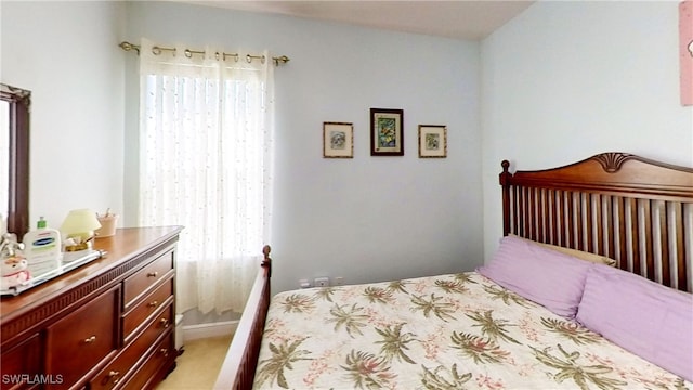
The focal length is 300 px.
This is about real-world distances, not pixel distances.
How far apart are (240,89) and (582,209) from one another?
2.55 meters

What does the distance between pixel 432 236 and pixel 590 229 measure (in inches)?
47.3

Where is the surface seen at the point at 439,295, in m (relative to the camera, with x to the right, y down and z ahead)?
(0.57, 0.62, 1.87)

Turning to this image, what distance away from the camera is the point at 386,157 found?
271 centimetres

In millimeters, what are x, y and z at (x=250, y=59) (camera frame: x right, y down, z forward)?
(-751, -1064, 2369)

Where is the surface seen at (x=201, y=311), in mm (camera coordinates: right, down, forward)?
(-1125, 906, 2354)

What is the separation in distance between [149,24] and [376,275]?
8.86 feet

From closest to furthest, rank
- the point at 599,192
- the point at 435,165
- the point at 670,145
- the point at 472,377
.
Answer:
the point at 472,377
the point at 670,145
the point at 599,192
the point at 435,165

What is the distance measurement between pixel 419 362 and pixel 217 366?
5.21 ft

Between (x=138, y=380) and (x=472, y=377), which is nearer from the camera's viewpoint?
(x=472, y=377)

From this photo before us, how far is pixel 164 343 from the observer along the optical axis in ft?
6.29

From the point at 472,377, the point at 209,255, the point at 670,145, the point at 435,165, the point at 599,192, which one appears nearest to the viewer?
the point at 472,377

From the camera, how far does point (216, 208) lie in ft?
7.66

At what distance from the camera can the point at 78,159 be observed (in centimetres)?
180

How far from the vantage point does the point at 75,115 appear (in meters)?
1.76

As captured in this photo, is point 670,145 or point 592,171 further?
point 592,171

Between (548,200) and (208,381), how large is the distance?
2.62 metres

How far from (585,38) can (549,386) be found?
2053 millimetres

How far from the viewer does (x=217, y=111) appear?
232 centimetres

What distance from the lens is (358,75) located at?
8.64 ft

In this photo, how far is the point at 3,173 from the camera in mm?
1292

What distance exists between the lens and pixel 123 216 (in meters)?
2.27

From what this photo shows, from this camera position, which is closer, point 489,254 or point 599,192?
point 599,192
